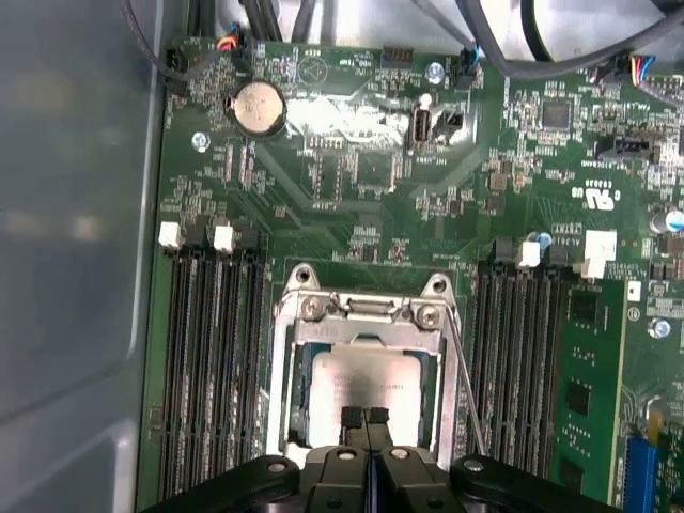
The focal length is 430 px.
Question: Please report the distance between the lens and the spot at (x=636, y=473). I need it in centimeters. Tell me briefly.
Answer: Roughly 16.9 cm.

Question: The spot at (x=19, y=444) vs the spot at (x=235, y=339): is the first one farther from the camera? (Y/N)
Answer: N

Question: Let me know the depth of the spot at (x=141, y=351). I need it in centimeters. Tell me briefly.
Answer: Depth: 17.1 cm.

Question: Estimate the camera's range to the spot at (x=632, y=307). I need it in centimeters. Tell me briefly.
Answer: 17.5 cm from the camera.

